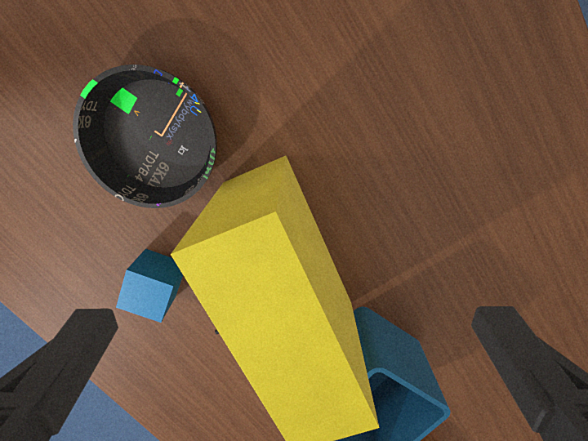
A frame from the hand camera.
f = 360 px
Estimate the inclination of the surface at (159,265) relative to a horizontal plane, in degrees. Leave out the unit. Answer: 90
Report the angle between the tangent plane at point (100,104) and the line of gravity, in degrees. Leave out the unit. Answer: 20
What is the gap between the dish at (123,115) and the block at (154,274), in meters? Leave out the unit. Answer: 0.054
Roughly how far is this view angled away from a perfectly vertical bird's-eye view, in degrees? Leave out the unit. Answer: 22
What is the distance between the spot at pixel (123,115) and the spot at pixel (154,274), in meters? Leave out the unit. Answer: 0.132
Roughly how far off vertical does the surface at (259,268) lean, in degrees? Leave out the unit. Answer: 90
